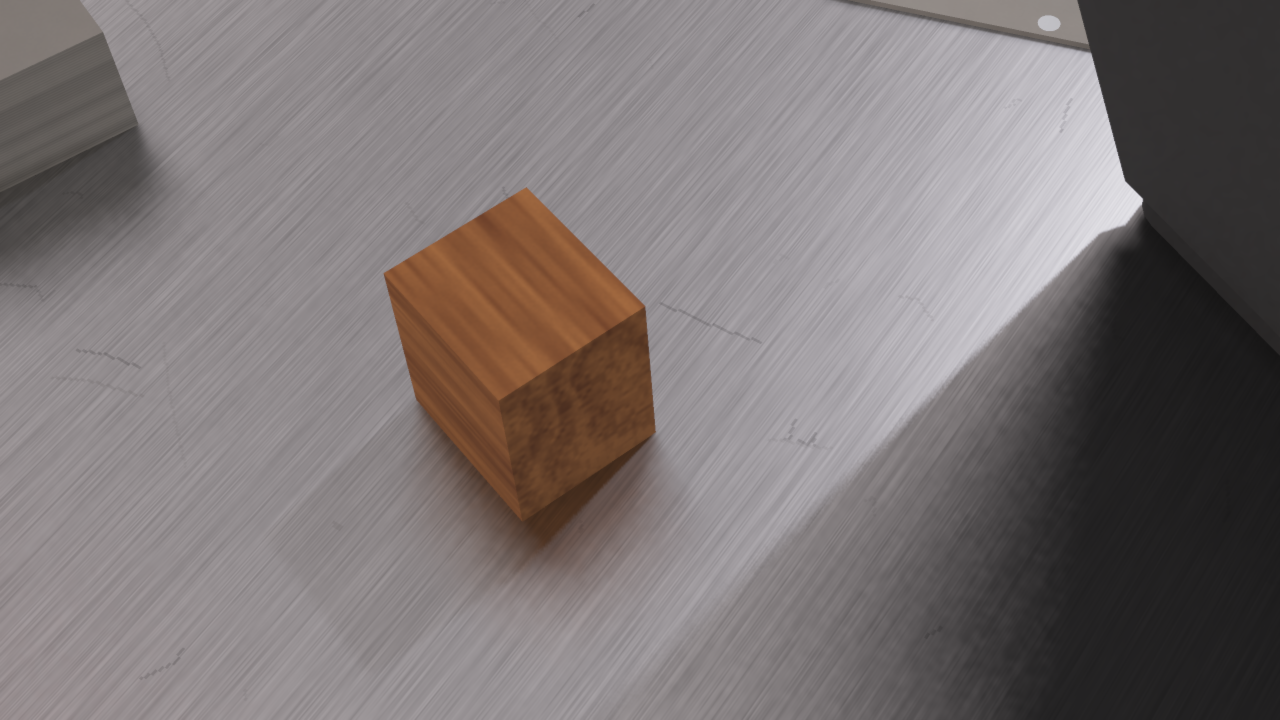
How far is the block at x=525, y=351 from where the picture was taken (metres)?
About 0.342 meters.
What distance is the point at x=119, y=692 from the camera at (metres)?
About 0.352 meters.
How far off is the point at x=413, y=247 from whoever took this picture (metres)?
About 0.411 meters.
